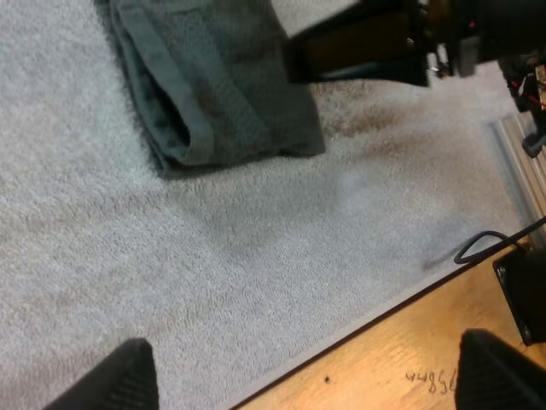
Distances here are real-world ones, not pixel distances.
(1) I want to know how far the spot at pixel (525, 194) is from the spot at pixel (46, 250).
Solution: About 48.2cm apart.
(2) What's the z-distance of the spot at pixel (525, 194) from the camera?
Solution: The camera is 56.6cm from the spot at pixel (525, 194).
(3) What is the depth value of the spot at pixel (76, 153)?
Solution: The camera is 31.0cm from the spot at pixel (76, 153).
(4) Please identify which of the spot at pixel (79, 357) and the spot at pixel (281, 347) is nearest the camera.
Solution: That would be the spot at pixel (79, 357).
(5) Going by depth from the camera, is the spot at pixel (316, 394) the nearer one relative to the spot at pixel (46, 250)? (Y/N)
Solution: N
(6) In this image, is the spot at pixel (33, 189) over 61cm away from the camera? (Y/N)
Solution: N
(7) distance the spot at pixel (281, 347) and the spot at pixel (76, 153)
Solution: About 18.0cm.
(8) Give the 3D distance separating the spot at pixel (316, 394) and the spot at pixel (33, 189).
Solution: My estimate is 22.0cm.
